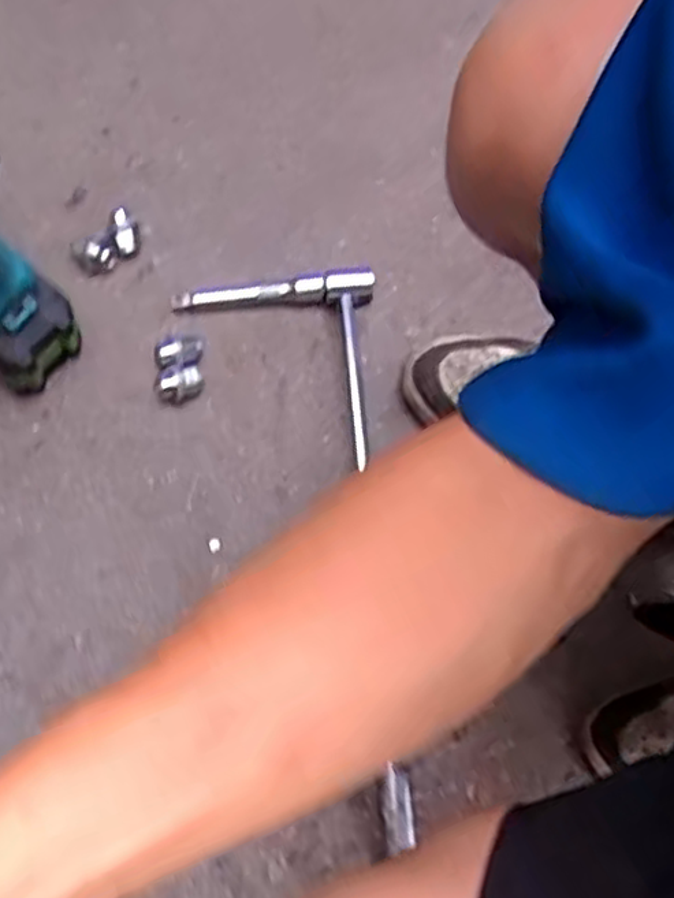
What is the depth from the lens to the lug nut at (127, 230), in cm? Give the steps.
Opposite edges: (119, 207), (130, 259)
Real size parallel to the image plane ≈ 4.6 cm
Size in the image = √((130 − 119)² + (259 − 207)²) = 53 px
Focal length ≈ 870 px
Distance = focal length × real size / size in the image = 870 × 4.6 / 53 = 75.5 cm
